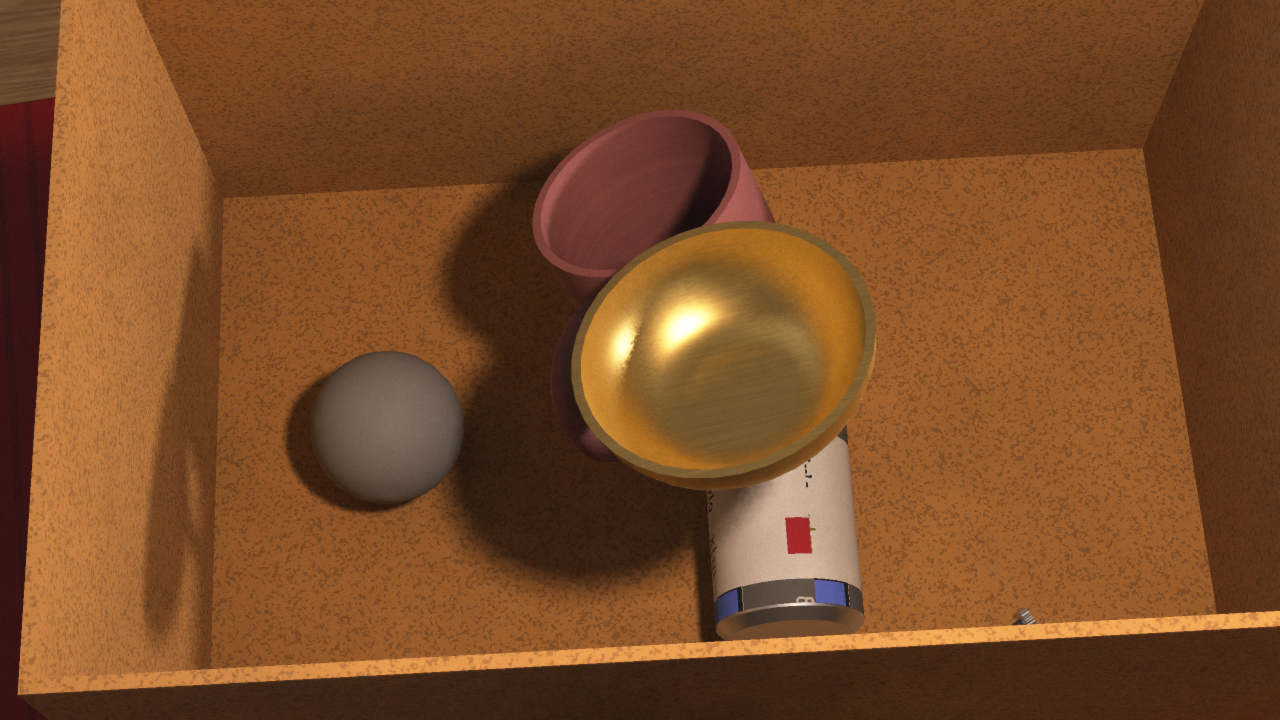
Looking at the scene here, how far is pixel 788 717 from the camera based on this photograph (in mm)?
628

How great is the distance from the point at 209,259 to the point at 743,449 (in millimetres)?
273

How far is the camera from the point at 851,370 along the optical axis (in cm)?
64.1

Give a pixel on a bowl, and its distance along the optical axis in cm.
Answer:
(725, 355), 66.8 cm

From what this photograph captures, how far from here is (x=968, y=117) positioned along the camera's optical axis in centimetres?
82.5

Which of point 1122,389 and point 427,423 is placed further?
point 1122,389

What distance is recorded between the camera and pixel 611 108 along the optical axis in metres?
0.804

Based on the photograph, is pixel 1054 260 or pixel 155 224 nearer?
pixel 155 224

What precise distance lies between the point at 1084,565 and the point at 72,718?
38.3 cm

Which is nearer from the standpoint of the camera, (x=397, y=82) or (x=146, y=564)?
(x=146, y=564)

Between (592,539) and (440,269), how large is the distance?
0.421 feet

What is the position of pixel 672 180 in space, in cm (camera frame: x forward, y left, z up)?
(73.8, -1.1, 6.3)

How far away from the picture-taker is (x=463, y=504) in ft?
2.639

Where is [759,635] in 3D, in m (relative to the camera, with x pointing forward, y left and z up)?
(0.751, -0.042, -0.098)

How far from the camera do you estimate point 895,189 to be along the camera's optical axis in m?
0.852

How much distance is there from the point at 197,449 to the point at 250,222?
0.114 m

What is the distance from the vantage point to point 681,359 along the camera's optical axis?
671 millimetres

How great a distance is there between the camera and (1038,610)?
0.784 meters
